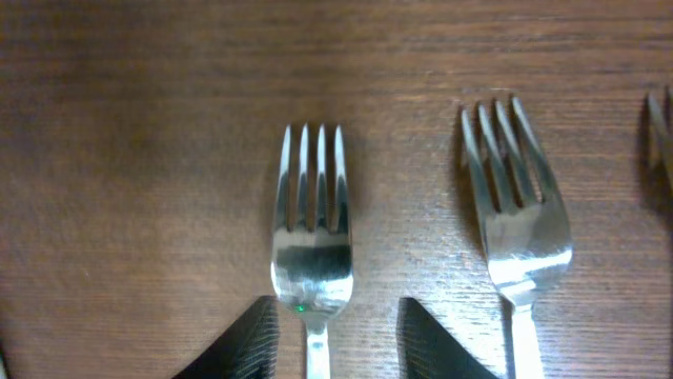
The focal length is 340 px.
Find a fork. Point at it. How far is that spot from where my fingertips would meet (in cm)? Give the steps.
Where the fingertips would meet: pixel (332, 313), depth ≈ 9.5 cm
Fork: pixel (524, 226), depth ≈ 10.3 cm
Ahead = object depth - fingertip depth = 10.3 - 9.5 = 0.8 cm
Right of the fingertips ≈ 5.8 cm
Down from the fingertips ≈ -2.3 cm
Distance = √(ahead² + right² + down²) = √(0.8² + 5.8² + (-2.3)²) = 6.3 cm
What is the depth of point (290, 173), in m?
0.118
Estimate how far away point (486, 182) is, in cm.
10.6
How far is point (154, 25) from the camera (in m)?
0.109
